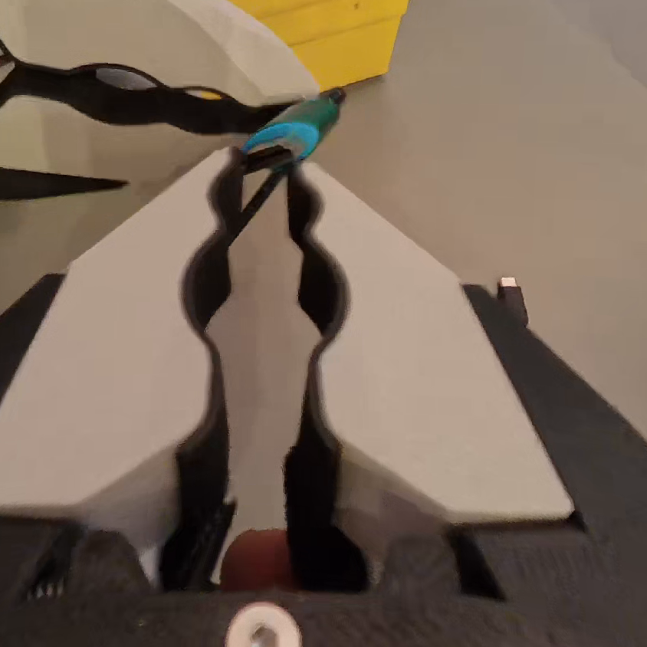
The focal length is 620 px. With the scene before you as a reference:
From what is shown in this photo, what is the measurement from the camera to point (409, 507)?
0.070 meters

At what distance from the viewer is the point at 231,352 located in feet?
1.033

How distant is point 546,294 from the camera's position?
0.338 meters

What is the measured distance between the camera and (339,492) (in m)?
0.077

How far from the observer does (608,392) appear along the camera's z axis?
12.38 inches

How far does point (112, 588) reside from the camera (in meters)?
0.059

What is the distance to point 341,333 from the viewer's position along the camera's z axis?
0.087 metres

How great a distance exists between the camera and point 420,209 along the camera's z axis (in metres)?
0.359

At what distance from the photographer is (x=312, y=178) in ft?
0.388
